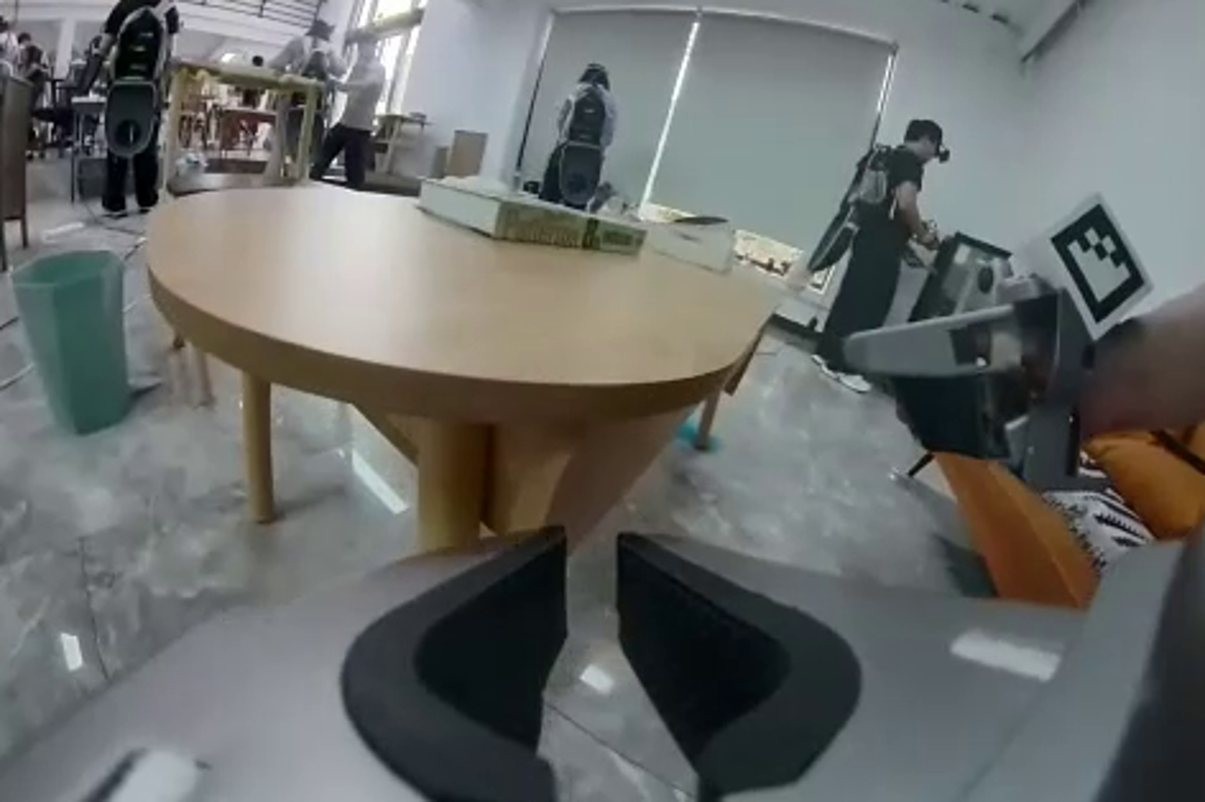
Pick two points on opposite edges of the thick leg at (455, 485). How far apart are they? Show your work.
Actual size ~ 3.4 cm
Edges: (419, 485), (486, 485)
Apparent size = 486 - 419 = 67 px
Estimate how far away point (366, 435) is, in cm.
68.0
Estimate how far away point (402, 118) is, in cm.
415.2
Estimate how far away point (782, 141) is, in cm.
278.3
